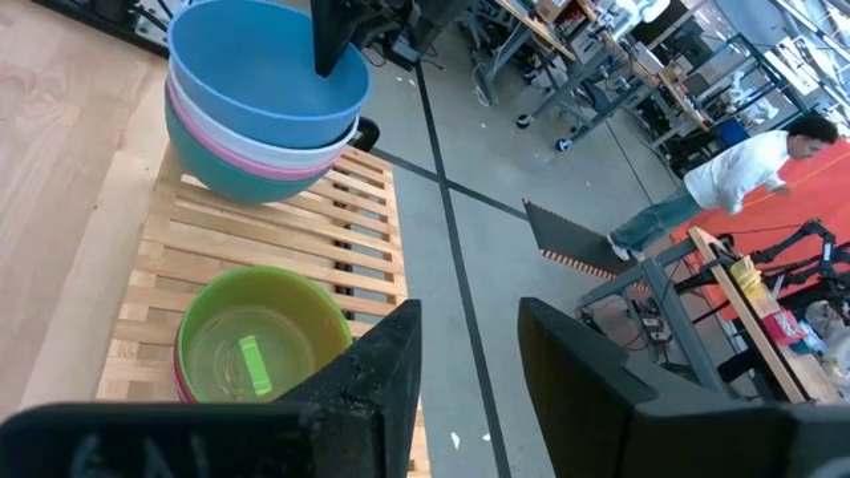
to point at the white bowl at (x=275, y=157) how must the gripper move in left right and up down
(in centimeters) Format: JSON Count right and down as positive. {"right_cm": -12.2, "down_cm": -0.4}
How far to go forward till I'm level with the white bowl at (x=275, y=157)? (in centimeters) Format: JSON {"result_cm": 21.9}
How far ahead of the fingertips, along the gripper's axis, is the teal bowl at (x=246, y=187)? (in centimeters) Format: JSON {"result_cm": 23.8}
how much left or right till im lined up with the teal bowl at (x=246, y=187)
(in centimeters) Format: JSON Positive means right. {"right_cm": -15.5}
